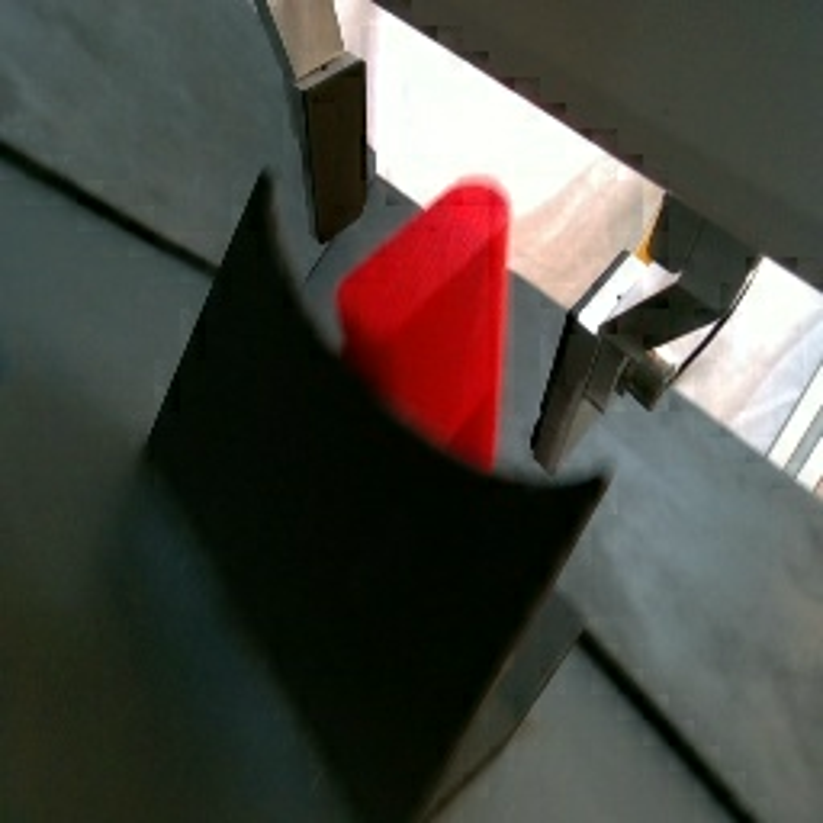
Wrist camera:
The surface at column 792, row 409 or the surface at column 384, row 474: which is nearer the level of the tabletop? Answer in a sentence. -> The one that's lower is the surface at column 384, row 474.
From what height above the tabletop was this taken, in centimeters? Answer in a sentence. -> The camera is 7.6 centimetres above the tabletop.
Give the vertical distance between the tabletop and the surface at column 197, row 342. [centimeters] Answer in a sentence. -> Relative to the tabletop, the height of the surface at column 197, row 342 is 3.0 centimetres.
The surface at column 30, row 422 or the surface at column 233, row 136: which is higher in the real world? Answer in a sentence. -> The one that's higher is the surface at column 233, row 136.
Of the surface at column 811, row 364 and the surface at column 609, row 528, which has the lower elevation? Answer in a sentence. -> Of the surface at column 811, row 364 and the surface at column 609, row 528, the surface at column 609, row 528 is lower.
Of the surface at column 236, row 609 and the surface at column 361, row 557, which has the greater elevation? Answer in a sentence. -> The one that's higher is the surface at column 361, row 557.
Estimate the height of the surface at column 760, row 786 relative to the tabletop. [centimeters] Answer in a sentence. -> Relative to the tabletop, the height of the surface at column 760, row 786 is 1.5 centimetres.
